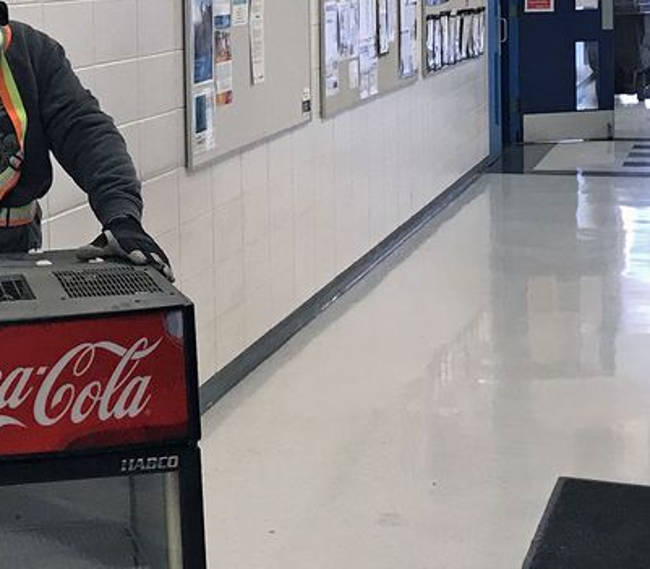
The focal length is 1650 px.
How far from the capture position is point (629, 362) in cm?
642

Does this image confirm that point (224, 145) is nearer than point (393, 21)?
Yes

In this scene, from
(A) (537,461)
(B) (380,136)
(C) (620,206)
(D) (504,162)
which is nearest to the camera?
(A) (537,461)

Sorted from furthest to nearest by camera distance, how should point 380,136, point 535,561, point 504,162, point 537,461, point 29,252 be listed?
point 504,162 > point 380,136 > point 537,461 > point 535,561 > point 29,252

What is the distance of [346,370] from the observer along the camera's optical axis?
21.0 feet

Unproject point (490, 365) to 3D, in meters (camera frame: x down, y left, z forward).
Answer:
(0.31, -0.64, 6.42)

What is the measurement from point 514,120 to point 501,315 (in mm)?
6825

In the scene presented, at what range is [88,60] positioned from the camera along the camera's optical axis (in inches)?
189

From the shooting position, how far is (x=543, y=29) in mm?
13802

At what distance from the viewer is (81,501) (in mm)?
2718

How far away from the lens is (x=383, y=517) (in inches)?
184

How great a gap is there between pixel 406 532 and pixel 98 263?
6.09 feet

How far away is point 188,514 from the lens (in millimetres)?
2670

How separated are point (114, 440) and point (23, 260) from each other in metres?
0.53

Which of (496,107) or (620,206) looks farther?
(496,107)

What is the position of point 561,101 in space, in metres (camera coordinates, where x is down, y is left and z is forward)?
(-1.54, -1.99, 13.99)

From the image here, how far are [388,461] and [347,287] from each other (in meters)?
2.85

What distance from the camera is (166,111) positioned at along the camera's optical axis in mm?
5485

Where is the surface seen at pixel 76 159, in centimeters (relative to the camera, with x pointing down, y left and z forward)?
(-26, 51, 337)

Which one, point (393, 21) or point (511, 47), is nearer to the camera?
point (393, 21)

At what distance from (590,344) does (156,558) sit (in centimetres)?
419

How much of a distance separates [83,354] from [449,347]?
4281mm

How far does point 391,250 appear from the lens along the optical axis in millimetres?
8934
